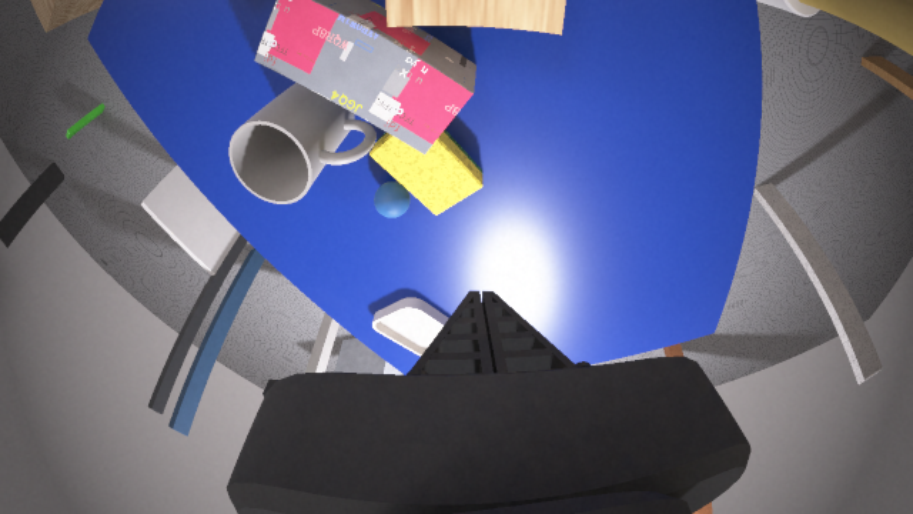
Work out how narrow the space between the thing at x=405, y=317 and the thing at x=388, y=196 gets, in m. 0.19 m
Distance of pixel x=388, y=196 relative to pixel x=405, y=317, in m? 0.27 m
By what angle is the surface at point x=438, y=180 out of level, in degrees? 0°
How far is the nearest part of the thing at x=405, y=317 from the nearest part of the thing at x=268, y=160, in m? 0.27 m
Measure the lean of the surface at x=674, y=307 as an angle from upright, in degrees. 90°
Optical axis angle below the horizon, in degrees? 43°
